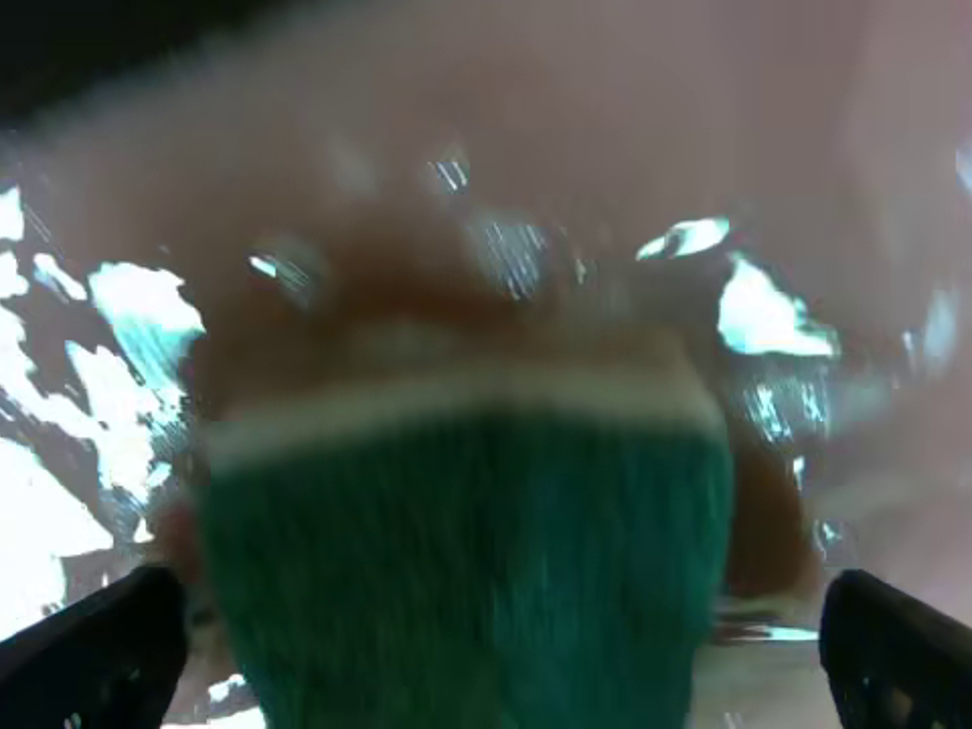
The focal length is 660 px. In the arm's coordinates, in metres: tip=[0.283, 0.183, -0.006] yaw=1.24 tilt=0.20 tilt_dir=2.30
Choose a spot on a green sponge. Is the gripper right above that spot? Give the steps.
Green sponge: pixel (470, 547)
Where the gripper would land: (497, 598)
Gap right in the picture ≈ -0.005 m
Gap up in the picture ≈ 0.016 m
Picture right, in the arm's axes = (cos(yaw), sin(yaw)) = (cos(1.24), sin(1.24)) = (0.325, 0.946)
Picture up, in the arm's axes = (-sin(yaw), cos(yaw)) = (-0.946, 0.325)
Move = gap right · picture right + gap up · picture up = -0.005 · (0.325, 0.946) + 0.016 · (-0.946, 0.325) = (-0.017, 0.000) m
Goal = tip + move = (0.283, 0.183) + (-0.017, 0.000) = (0.266, 0.183) m
Distance to move = √((-0.017)² + 0.000²) = 0.017 m
Lined up (within 0.02 m)? 0.017 < 0.02, so yes
